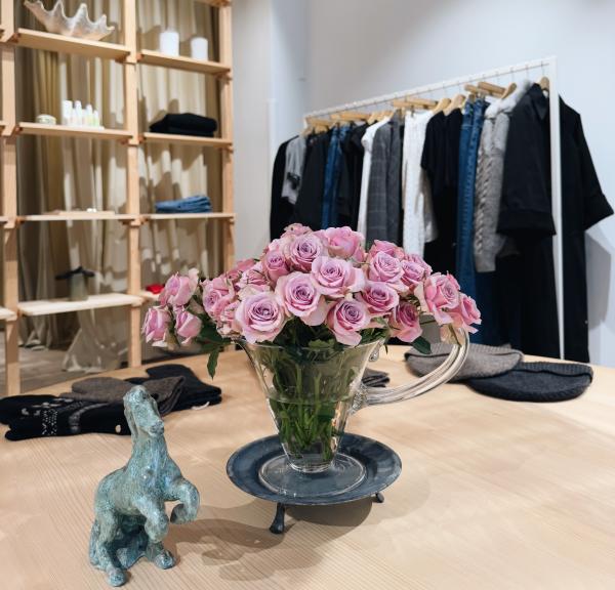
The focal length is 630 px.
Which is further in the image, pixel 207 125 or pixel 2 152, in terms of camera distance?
pixel 207 125

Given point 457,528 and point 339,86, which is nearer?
point 457,528

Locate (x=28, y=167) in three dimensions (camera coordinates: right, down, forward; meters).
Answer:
(-2.05, -0.94, 4.62)

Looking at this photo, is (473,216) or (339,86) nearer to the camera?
(473,216)

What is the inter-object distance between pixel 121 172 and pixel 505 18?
257 centimetres

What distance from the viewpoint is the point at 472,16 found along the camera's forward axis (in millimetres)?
3137

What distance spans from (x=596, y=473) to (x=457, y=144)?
6.52 ft

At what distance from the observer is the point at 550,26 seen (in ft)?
9.26

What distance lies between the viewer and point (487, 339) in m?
2.67

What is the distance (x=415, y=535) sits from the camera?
743mm

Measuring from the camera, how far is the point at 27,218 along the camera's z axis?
2861 millimetres

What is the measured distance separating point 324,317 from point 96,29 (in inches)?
113

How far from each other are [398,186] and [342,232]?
2244 millimetres

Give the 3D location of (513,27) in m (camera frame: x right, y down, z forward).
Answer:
(0.97, -1.26, 2.97)

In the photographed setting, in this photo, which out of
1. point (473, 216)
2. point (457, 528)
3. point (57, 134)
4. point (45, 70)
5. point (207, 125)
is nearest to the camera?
point (457, 528)

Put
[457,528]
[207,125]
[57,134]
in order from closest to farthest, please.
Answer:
[457,528]
[57,134]
[207,125]

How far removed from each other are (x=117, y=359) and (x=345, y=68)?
2368mm

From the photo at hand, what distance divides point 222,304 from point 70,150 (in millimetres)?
3840

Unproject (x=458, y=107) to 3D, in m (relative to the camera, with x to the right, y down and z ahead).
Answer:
(0.67, -0.83, 2.79)

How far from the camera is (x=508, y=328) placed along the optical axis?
2.66 meters

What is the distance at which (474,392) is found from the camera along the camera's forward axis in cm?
130

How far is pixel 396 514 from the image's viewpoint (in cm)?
79

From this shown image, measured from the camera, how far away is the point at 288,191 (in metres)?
3.49
